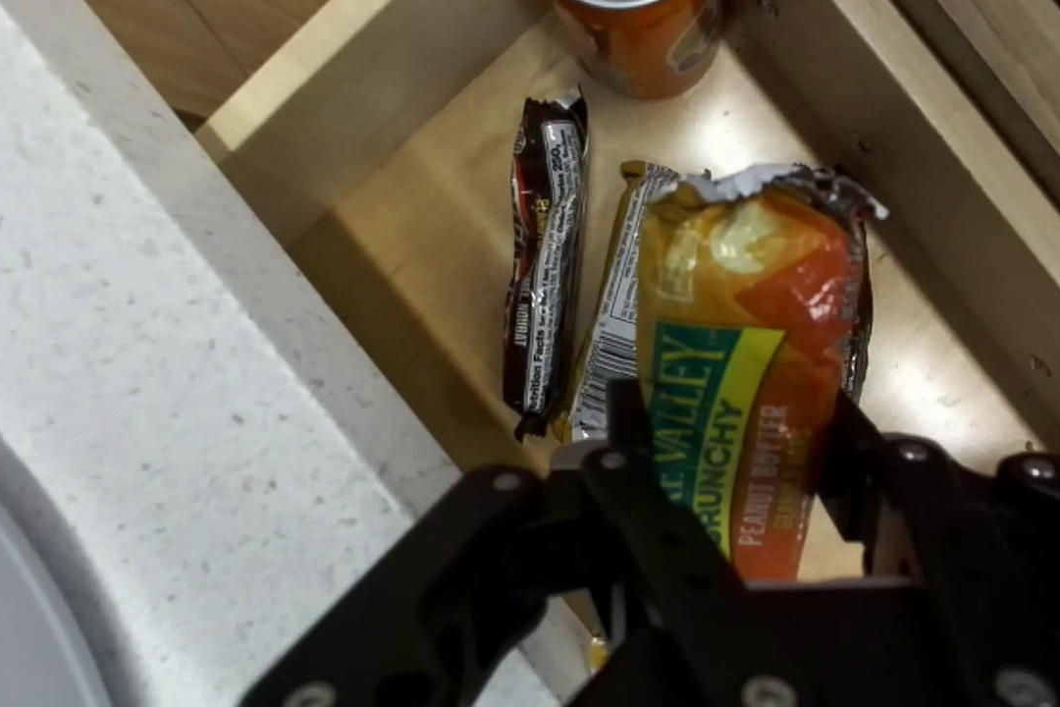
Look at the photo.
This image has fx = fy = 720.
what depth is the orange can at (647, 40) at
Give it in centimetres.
Maybe 21.3 centimetres.
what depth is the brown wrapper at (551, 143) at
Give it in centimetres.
Maybe 27.0 centimetres.
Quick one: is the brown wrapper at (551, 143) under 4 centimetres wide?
Yes.
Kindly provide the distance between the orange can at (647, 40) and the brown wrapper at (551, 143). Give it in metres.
Straight line: 0.066 metres.
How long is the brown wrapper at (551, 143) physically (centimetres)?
Probably 12.9 centimetres.
